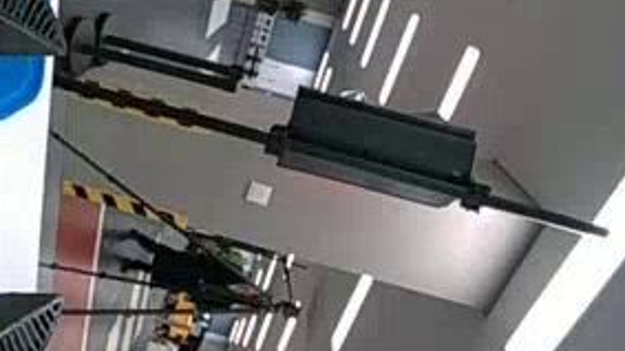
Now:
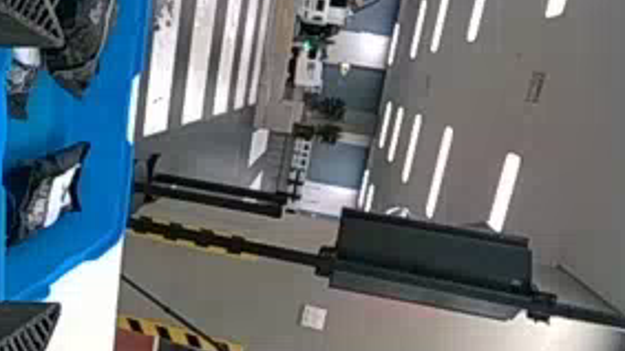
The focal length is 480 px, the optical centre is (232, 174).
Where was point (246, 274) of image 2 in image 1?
[195, 148]
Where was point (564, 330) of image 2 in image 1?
[486, 218]
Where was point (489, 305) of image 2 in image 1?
[427, 193]
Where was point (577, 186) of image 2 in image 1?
[528, 85]
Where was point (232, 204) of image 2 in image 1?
[186, 74]
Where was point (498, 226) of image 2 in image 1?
[446, 118]
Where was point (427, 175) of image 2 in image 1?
[386, 62]
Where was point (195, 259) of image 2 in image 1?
[145, 129]
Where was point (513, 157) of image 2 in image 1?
[473, 52]
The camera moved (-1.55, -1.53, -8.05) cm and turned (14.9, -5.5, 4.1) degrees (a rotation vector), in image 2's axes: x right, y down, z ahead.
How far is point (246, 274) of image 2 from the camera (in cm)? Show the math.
Same point in image 1: (195, 148)
Lens distortion: small
Without the rotation = (195, 148) rotated by (-14.9, 5.5, -4.1) degrees = (244, 275)
Shift in x = 244 - 246 = -2 px, too small to triangulate
Estimated depth ~ 273.9 cm
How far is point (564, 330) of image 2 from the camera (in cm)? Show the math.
Same point in image 1: (486, 218)
Lens distortion: small
Without the rotation = (486, 218) rotated by (-14.9, 5.5, -4.1) degrees = (573, 334)
Shift in x = 573 - 564 = 9 px, too small to triangulate
Estimated depth ~ 241.0 cm
